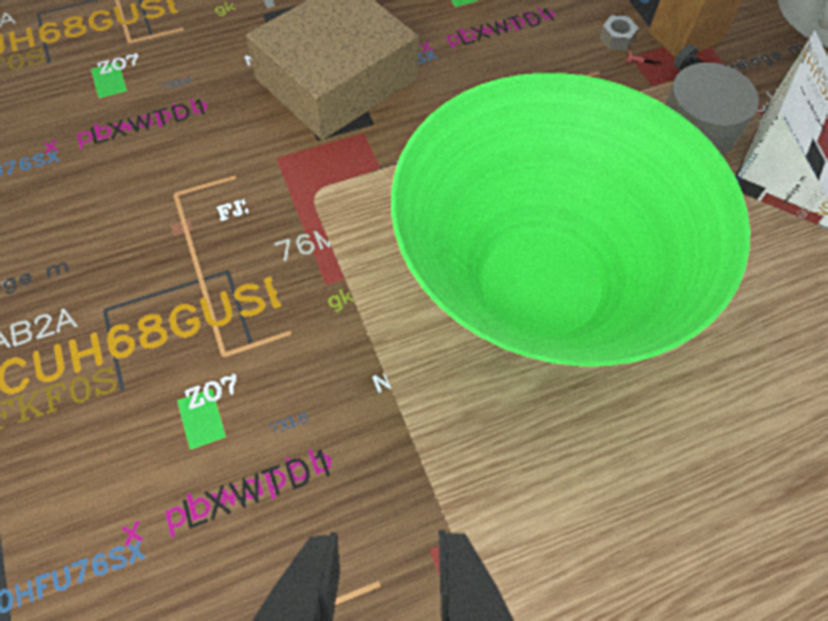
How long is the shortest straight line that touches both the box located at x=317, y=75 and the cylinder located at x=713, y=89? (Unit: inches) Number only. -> 6
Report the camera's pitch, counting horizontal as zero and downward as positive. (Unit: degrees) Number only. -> 62
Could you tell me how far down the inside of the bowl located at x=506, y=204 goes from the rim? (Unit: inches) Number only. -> 3
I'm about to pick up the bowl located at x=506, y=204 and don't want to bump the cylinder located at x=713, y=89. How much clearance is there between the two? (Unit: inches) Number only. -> 3
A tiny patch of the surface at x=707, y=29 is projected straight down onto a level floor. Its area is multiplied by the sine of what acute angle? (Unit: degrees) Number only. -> 0
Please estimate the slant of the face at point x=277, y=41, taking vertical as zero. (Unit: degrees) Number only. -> 90
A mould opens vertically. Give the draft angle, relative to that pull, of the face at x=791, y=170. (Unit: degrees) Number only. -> 0
